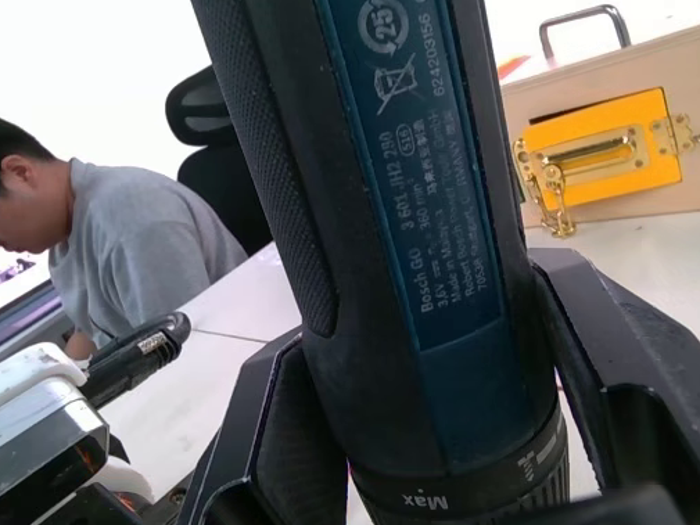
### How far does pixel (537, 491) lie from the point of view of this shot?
0.078 meters

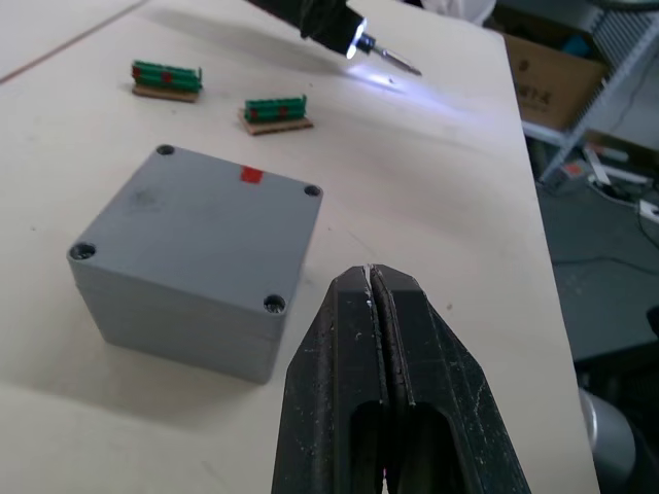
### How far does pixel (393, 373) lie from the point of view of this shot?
0.063 meters

